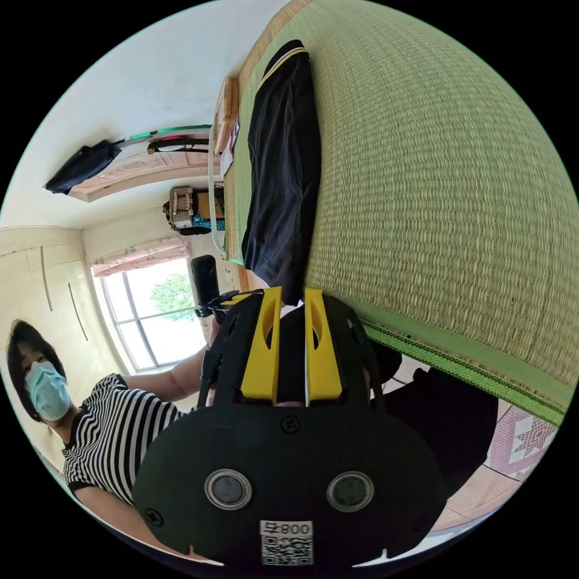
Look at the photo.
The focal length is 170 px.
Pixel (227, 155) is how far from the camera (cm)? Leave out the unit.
58.7
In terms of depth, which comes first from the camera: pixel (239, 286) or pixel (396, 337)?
pixel (396, 337)
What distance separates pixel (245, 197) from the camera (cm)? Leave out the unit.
47.9
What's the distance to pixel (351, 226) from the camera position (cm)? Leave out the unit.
14.0
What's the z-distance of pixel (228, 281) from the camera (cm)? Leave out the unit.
283.3
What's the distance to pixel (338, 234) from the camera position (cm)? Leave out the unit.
15.3
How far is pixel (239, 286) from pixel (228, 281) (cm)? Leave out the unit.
21.7
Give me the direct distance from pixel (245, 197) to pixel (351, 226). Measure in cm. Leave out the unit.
46.7
